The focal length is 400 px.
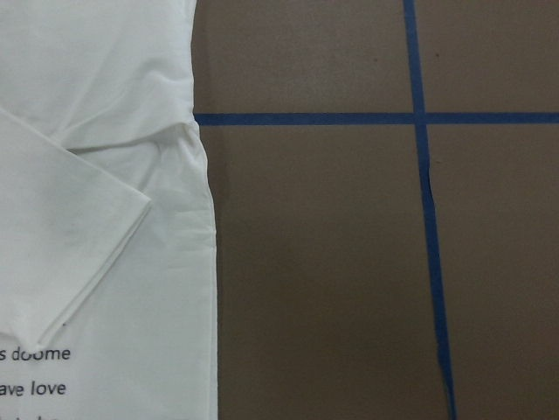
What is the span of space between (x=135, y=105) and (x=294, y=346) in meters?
0.22

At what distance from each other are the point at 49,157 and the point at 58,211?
0.04 m

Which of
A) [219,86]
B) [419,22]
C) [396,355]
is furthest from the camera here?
[419,22]

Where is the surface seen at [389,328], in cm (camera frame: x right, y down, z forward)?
(8.2, 9.0, 30.5)

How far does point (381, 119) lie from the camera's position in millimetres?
332

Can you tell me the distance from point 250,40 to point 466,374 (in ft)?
1.03

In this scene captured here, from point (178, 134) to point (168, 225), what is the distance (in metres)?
0.07

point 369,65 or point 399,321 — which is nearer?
point 399,321

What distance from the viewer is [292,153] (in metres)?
0.32

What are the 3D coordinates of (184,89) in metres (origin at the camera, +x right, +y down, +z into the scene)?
(-0.075, -0.093, 0.317)

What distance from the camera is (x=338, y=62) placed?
13.29 inches

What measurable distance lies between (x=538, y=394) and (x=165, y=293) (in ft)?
0.96

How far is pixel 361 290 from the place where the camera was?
1.011 ft

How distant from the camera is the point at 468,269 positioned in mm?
318

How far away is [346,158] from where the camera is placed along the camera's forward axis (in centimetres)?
32.4

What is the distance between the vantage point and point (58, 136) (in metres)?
0.30

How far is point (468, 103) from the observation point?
342 mm

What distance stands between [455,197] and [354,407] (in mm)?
180

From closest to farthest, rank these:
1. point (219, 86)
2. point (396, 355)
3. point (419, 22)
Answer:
point (396, 355) < point (219, 86) < point (419, 22)

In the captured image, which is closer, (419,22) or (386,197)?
(386,197)

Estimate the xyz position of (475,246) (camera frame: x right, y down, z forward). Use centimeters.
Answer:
(15.6, 3.0, 32.2)

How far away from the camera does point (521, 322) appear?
31.5cm
